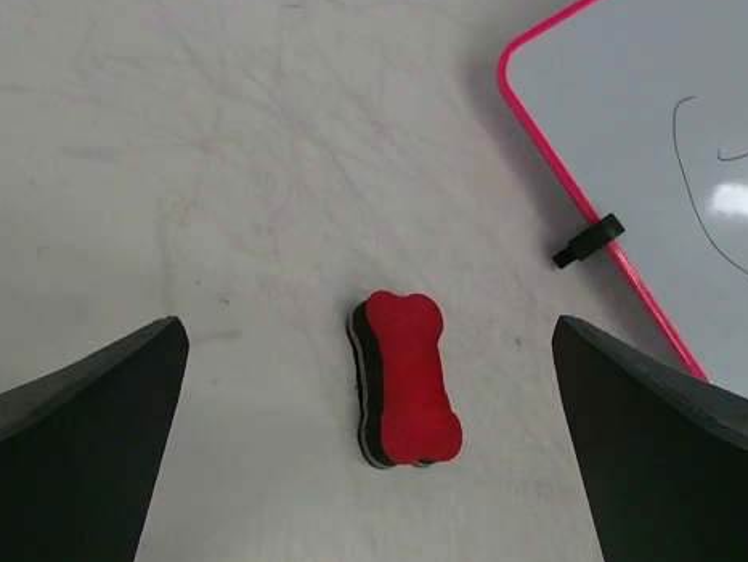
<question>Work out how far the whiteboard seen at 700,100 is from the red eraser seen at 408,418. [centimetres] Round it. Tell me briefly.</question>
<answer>I'd say 26 cm.</answer>
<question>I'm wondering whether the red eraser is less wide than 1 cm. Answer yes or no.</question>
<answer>No</answer>
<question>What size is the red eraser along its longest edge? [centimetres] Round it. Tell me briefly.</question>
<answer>About 7 cm, I think.</answer>
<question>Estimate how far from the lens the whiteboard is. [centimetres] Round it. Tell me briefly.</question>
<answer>36 cm.</answer>
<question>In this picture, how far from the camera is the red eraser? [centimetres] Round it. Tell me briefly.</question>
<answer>Its depth is about 25 cm.</answer>
